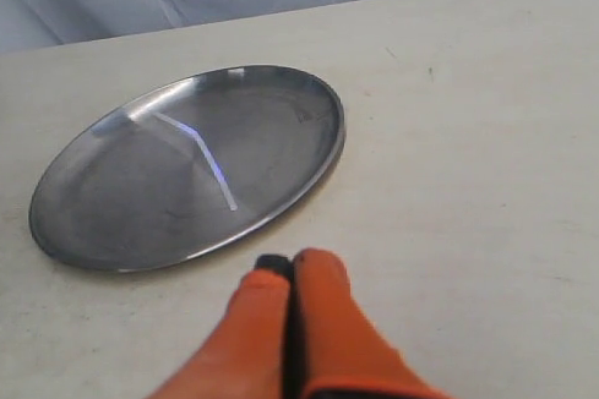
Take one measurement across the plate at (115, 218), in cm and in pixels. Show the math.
Actual size ≈ 25.5 cm
Edges: (35, 238), (339, 100)
Size in pixels = √((339 - 35)² + (238 - 100)²) = 334 px
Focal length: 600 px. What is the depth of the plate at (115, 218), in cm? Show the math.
Depth = focal length × actual size / size in pixels = 600 × 25.5 / 334 = 45.8 cm
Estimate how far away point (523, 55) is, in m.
0.491
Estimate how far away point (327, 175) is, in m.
0.430
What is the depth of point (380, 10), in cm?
63.6
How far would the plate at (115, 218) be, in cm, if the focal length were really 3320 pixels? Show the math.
Depth = focal length × actual size / size in pixels = 3320 × 25.5 / 334 = 253.5 cm
